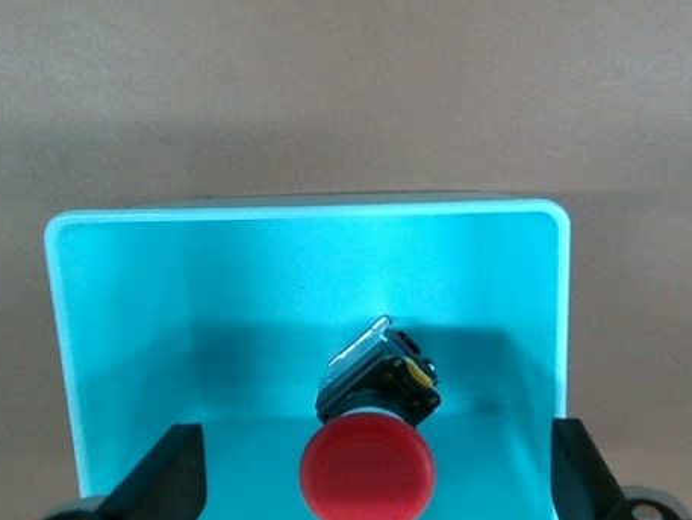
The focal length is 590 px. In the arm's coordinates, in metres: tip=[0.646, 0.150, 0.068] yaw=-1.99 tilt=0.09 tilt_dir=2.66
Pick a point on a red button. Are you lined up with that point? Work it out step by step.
Red button: pixel (365, 481)
Spot straight below the gripper: (381, 434)
Offset right in the picture ~ -0.005 m
Offset up in the picture ~ -0.012 m
Picture right, in the arm's axes = (cos(yaw), sin(yaw)) = (cos(-1.99), sin(-1.99)) = (-0.407, -0.913)
Picture up, in the arm's axes = (-sin(yaw), cos(yaw)) = (0.913, -0.407)
Move = offset right * picture right + offset up * picture up = -0.005 * (-0.407, -0.913) + (-0.012) * (0.913, -0.407) = (-0.009, 0.009) m
New position = tip + move = (0.646, 0.150) + (-0.009, 0.009) = (0.637, 0.159) m
Length of the move = sqrt((-0.009)**2 + 0.009**2) = 0.013 m
Lined up (within 0.02 m)? 0.013 < 0.02, so yes
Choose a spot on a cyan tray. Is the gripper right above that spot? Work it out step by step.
Cyan tray: pixel (127, 299)
Spot straight below the gripper: (381, 434)
Offset right in the picture ~ -0.084 m
Offset up in the picture ~ 0.031 m
Picture right, in the arm's axes = (cos(yaw), sin(yaw)) = (cos(-1.99), sin(-1.99)) = (-0.407, -0.913)
Picture up, in the arm's axes = (-sin(yaw), cos(yaw)) = (0.913, -0.407)
Move = offset right * picture right + offset up * picture up = -0.084 * (-0.407, -0.913) + 0.031 * (0.913, -0.407) = (0.062, 0.064) m
New position = tip + move = (0.646, 0.150) + (0.062, 0.064) = (0.708, 0.214) m
Length of the move = sqrt(0.062**2 + 0.064**2) = 0.089 m
Lined up (within 0.02 m)? 0.089 >= 0.02, so no
